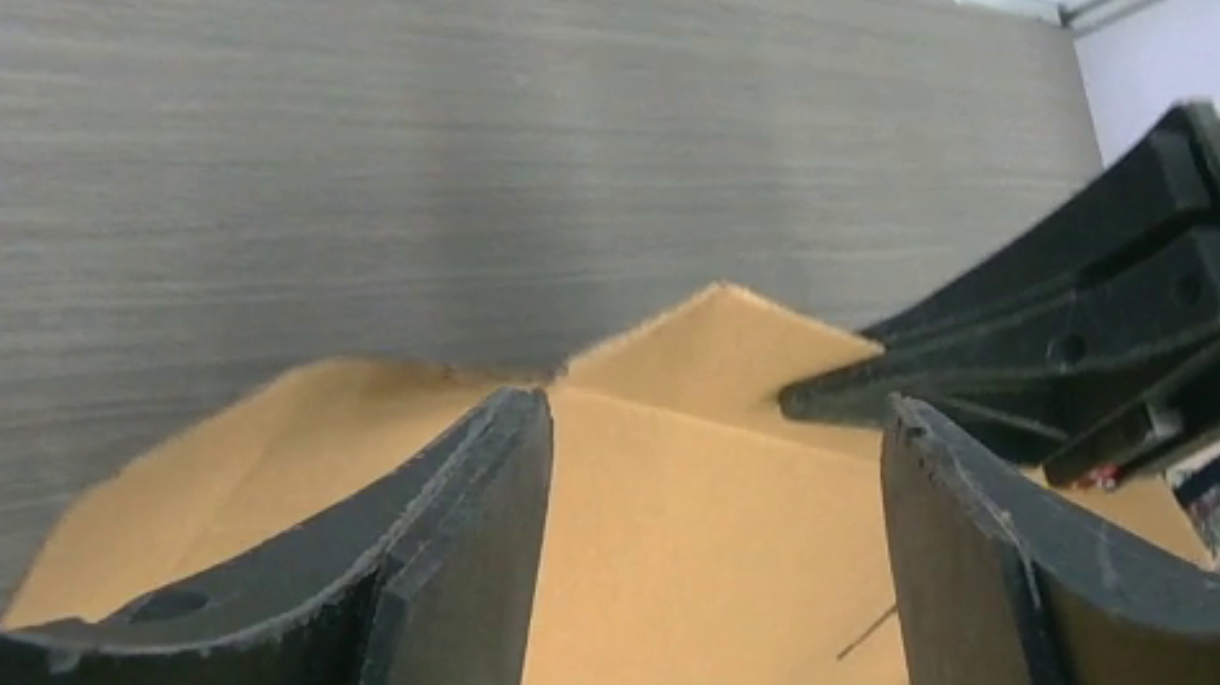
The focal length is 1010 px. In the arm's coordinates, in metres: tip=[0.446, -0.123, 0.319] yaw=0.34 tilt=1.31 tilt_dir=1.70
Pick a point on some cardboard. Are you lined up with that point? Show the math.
Cardboard: pixel (714, 606)
Going straight down, the gripper lands at: (205, 563)
Gap right in the picture: about 0.155 m
Gap up in the picture: about -0.015 m
Picture right, in the arm's axes = (cos(yaw), sin(yaw)) = (cos(0.34), sin(0.34)) = (0.943, 0.333)
Picture up, in the arm's axes = (-sin(yaw), cos(yaw)) = (-0.333, 0.943)
Move = gap right * picture right + gap up * picture up = 0.155 * (0.943, 0.333) + (-0.015) * (-0.333, 0.943) = (0.151, 0.037) m
Target = tip + move = (0.446, -0.123) + (0.151, 0.037) = (0.597, -0.086) m
Length of the move = sqrt(0.151^2 + 0.037^2) = 0.155 m
Lined up (within 0.02 m)? 0.155 >= 0.02, so no
